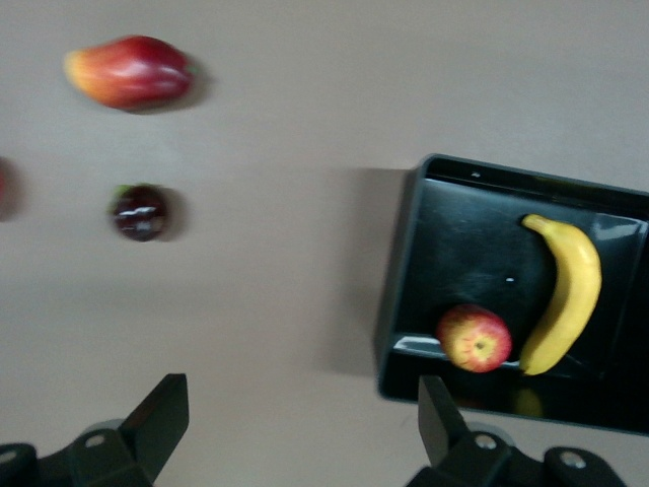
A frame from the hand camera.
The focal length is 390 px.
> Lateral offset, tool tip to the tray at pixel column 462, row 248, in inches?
right: 6.7 in
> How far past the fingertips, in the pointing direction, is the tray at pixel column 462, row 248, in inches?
12.1 in
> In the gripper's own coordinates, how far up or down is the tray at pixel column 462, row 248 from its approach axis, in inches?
up: 1.4 in
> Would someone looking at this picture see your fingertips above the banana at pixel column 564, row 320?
nope
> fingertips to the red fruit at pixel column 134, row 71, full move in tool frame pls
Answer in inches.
left: 6.9 in / up: 8.4 in / forward: 9.1 in
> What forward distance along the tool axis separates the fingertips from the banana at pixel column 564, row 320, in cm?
27.6 cm
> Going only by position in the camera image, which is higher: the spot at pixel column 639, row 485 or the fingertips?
the fingertips
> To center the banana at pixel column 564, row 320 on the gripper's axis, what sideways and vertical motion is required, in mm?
right: 278 mm / down: 44 mm
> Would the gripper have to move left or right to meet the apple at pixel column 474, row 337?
right
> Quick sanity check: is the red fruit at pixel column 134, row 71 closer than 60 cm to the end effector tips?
yep
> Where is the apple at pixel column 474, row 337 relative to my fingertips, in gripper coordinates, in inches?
right: 6.5 in / down: 2.1 in / forward: 9.8 in
